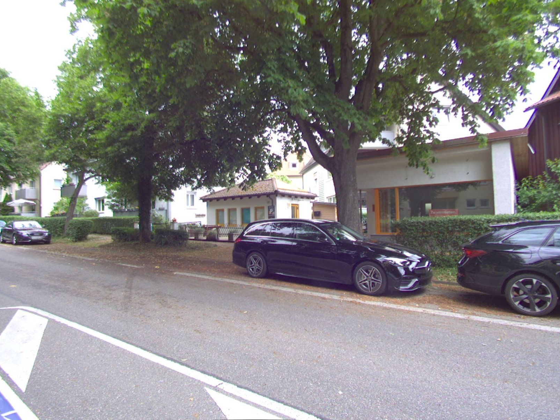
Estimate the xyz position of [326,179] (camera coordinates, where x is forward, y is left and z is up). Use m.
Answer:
(32.02, -4.12, 2.68)

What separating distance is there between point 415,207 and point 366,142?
9096mm

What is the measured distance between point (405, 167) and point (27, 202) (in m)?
43.9

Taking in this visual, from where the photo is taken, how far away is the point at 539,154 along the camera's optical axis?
14.8 m

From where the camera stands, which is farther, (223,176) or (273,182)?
(273,182)

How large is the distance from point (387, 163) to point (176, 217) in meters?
17.7

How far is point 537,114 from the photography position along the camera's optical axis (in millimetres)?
16307

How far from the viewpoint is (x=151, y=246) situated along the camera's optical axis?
1567 centimetres

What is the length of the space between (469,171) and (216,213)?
51.7 feet

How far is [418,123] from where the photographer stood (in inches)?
387

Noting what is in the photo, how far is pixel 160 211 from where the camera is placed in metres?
26.4

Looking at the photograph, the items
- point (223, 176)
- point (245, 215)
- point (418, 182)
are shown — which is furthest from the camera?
point (245, 215)

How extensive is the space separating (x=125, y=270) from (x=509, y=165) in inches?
499

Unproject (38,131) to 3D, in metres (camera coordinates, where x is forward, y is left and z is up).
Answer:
(15.80, 11.44, 3.60)

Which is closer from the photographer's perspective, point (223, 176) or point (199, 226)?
point (223, 176)

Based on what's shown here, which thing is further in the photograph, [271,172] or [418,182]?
[271,172]

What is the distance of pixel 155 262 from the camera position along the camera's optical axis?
11454mm

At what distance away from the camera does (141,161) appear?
53.9 ft

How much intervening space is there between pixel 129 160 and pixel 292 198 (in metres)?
10.7

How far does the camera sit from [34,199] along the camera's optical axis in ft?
136

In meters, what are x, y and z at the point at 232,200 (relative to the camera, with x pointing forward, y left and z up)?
(22.79, 3.12, 0.64)

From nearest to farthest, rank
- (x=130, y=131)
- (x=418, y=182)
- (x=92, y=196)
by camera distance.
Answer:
(x=130, y=131) → (x=418, y=182) → (x=92, y=196)

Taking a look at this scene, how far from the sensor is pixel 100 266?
10388 mm
